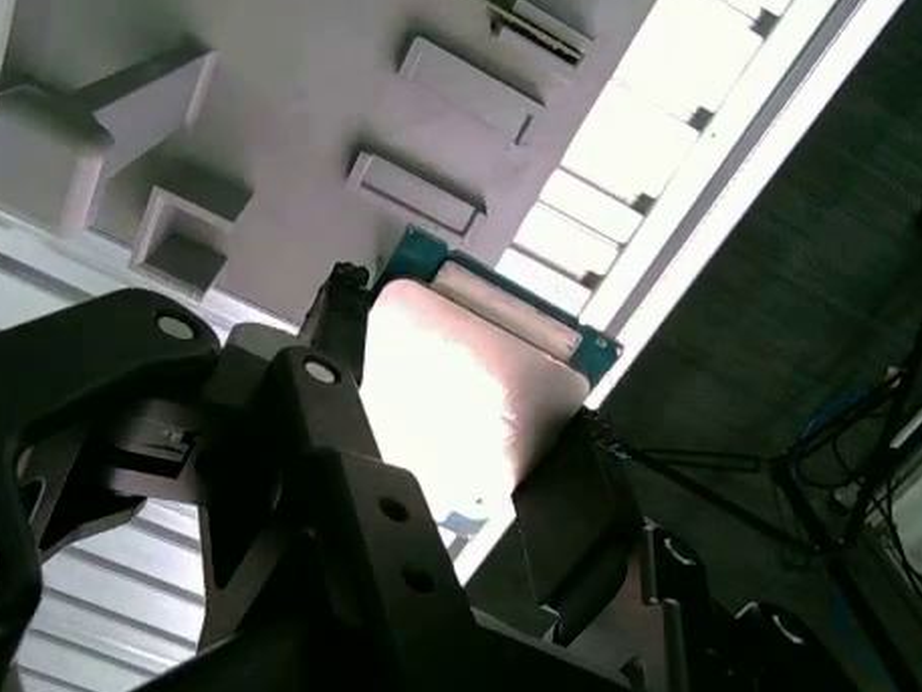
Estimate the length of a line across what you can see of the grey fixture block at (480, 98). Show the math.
Real size ~ 5.5 cm
Opposite edges: (406, 55), (530, 127)
Apparent size = sqrt((530 - 406)**2 + (127 - 55)**2) = 143 px
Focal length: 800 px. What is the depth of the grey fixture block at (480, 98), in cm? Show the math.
Distance from the camera = focal length * real size / apparent size = 800 * 5.5 / 143 = 30.8 cm
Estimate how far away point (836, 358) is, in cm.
128.9
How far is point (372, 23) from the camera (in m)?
0.304
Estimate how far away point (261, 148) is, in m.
0.332
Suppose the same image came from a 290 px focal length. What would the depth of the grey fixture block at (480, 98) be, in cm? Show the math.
Distance from the camera = focal length * real size / apparent size = 290 * 5.5 / 143 = 11.2 cm
